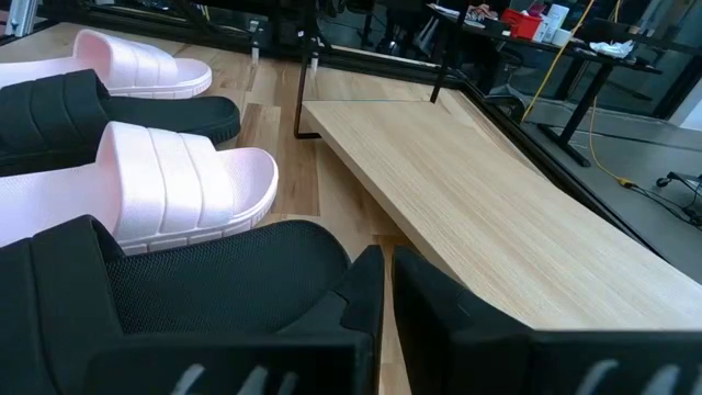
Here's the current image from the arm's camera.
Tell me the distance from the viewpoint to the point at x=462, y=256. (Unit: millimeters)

I'd say 245 millimeters.

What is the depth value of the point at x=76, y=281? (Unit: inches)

I'd say 6.1 inches.

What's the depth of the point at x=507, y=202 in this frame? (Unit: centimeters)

About 31.7 centimeters.

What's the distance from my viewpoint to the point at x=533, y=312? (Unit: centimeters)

Looks like 21.6 centimeters.

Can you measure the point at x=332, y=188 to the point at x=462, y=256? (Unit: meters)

Straight line: 0.158 meters.

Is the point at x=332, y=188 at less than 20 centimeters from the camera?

No

